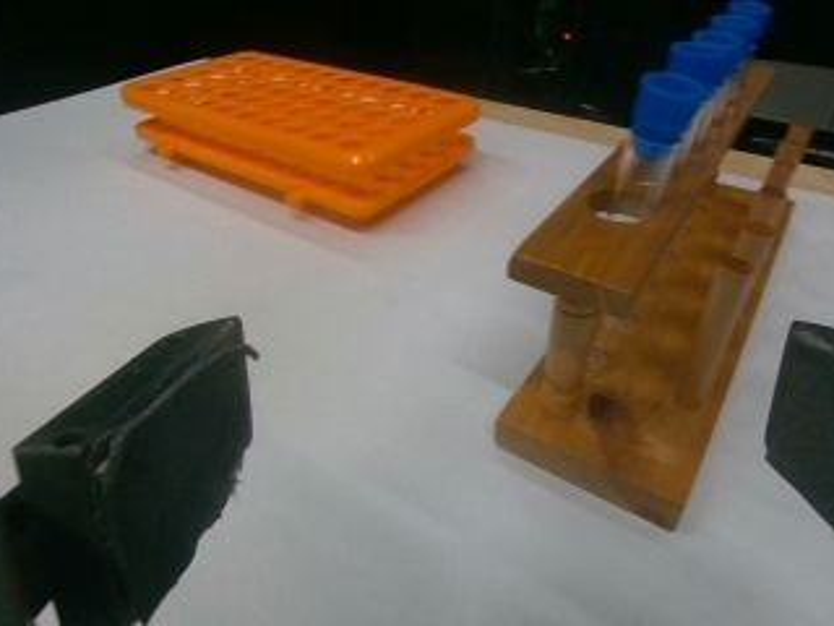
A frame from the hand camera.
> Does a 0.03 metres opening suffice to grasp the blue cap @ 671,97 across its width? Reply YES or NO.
YES
